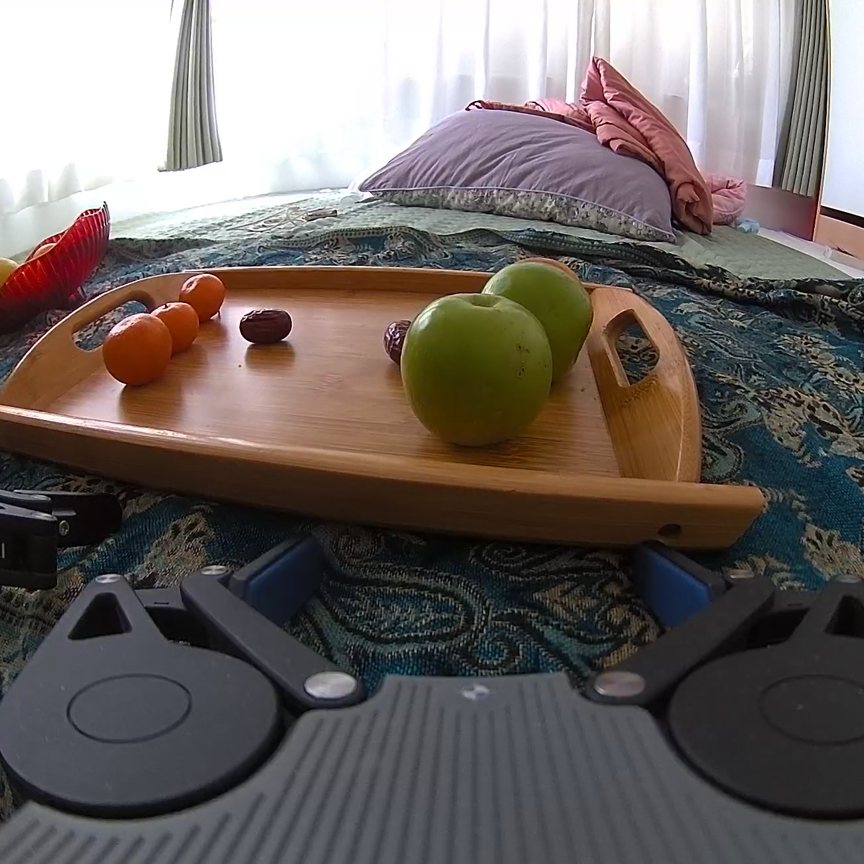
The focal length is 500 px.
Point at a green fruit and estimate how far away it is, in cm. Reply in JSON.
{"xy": [477, 367], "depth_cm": 16.5}
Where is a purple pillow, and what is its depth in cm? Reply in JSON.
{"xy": [507, 163], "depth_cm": 89.1}
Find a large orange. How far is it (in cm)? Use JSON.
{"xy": [137, 346], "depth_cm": 20.8}
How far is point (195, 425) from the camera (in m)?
0.196
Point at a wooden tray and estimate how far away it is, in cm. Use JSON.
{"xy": [308, 424], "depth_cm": 20.1}
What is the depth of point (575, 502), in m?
0.142
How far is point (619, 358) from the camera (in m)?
0.261
